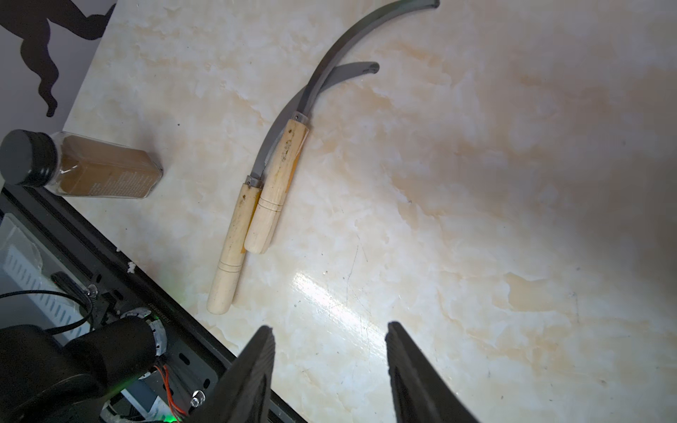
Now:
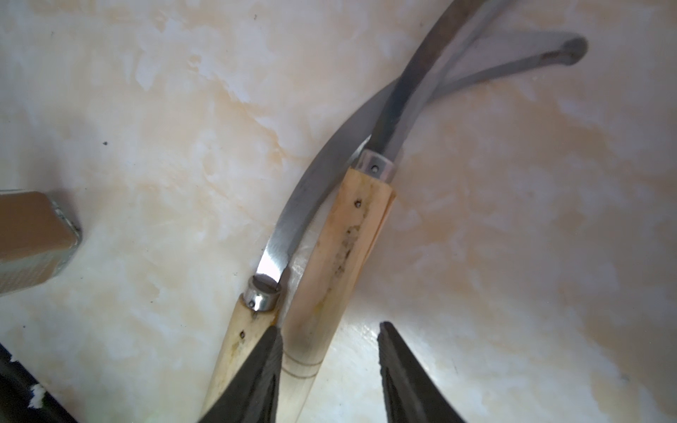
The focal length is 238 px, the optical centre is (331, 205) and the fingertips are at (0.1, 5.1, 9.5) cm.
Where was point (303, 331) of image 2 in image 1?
[269, 187]
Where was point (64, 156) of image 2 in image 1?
[156, 133]
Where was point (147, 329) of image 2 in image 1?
[195, 217]
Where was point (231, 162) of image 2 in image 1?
[239, 127]
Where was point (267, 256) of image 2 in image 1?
[255, 165]
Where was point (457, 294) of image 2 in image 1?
[340, 175]
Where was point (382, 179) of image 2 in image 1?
[301, 122]
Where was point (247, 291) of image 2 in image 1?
[246, 179]
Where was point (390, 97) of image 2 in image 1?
[305, 90]
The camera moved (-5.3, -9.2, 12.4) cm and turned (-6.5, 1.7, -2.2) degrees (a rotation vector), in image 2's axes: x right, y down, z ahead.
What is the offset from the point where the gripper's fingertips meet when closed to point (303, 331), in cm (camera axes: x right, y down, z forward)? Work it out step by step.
In image 1: (269, 187)
Lens distortion: small
Without the rotation = (269, 187) rotated by (6.5, -1.7, 2.2) degrees = (262, 157)
Disparity in y = 157 - 331 = -174 px
Pixels from centre = 157 - 205 = -48 px
Depth = (focal length * move down - pixels from centre * move ahead) / disparity = (238 * (-9.2) - (-48) * 12.4) / (-174) = (-2189.6 - (-595.2)) / (-174) = -1594.4 / (-174) = 9.2 cm
Right of the camera ≈ -1.1 cm
Down from the camera ≈ 4.6 cm
From the fingertips = (right, down, depth) - fingertips = (-1.1, 4.6, 9.2) - (0.1, 5.1, 9.5) = (-1.2, -0.5, -0.3) cm
Between the fingers? yes
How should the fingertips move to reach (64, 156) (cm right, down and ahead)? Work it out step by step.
In image 1: (156, 133)
Lens distortion: small
Without the rotation = (156, 133) rotated by (6.5, -1.7, 2.2) degrees = (140, 93)
Disparity in x = 140 - 64 = 76 px
Pixels from centre = 140 - 331 = -191 px
Depth = (focal length * move right - pixels from centre * move ahead) / disparity = (238 * (-5.3) - (-191) * 12.4) / 76 = (-1261.4 - (-2368.4)) / 76 = 1107 / 76 = 14.6 cm
Right of the camera ≈ -16.5 cm
Down from the camera ≈ -2.8 cm
From the fingertips = (right, down, depth) - fingertips = (-16.5, -2.8, 14.6) - (0.1, 5.1, 9.5) = (-16.6, -7.9, 5.1) cm
Between the fingers? no
